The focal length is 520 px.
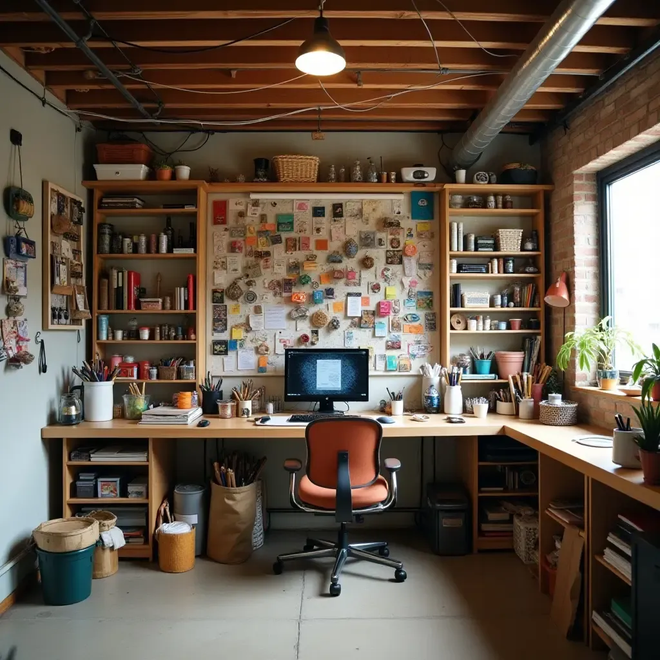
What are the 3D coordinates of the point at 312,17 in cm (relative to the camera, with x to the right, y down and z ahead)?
(-9, -154, 256)

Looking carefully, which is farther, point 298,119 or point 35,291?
point 298,119

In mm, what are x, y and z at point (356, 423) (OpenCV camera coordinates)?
(144, 506, 2809)

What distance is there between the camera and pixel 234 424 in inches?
134

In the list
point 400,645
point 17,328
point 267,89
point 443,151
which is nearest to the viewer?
point 400,645

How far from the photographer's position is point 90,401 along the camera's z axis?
11.3 feet

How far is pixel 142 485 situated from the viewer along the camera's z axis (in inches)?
133

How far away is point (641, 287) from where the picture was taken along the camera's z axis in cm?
314

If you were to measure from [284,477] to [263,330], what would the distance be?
3.69 feet

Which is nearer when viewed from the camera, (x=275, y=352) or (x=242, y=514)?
(x=242, y=514)

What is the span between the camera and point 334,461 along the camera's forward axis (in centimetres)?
286

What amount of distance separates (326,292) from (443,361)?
3.33 feet

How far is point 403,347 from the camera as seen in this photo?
3961mm

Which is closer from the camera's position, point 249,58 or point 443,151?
point 249,58

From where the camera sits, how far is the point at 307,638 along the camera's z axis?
8.12 ft

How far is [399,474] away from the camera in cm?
396

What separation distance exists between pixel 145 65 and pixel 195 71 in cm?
36

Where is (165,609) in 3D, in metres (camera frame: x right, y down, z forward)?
(-0.86, 1.47, 2.74)

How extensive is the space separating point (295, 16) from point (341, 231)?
5.42 feet

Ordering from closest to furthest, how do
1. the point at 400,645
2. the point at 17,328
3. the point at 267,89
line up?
the point at 400,645
the point at 17,328
the point at 267,89

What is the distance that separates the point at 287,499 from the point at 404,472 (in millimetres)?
909

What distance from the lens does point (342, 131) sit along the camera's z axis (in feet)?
13.3

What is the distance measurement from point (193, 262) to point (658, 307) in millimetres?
3086
